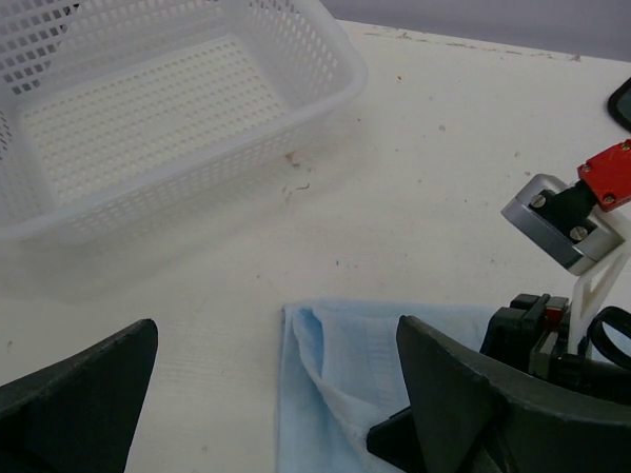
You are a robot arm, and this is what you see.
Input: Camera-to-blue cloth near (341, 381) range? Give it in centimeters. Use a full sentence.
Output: The blue cloth near (341, 381) lies at roughly 35.2 cm from the camera.
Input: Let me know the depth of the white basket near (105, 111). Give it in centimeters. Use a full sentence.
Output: The white basket near (105, 111) appears at a camera distance of 45.1 cm.
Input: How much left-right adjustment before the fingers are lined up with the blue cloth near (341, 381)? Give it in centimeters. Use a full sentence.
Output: The side offset from the fingertips to the blue cloth near (341, 381) works out to 4.4 cm to the right.
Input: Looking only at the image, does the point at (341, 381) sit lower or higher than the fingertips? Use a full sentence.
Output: The point at (341, 381) is lower in the image.
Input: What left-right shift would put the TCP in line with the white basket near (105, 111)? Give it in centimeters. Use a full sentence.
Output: The left-right offset of the white basket near (105, 111) with respect to the end effector is 20.6 cm to the left.
